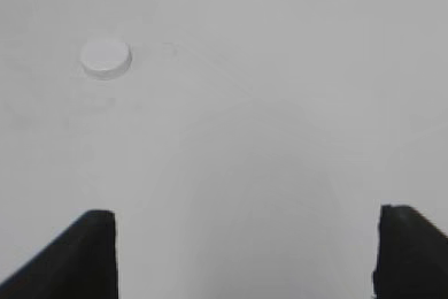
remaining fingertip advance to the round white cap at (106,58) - 32.5 centimetres
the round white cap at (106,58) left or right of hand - left
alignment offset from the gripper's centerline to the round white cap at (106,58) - left by 10.5 centimetres, down by 5.6 centimetres
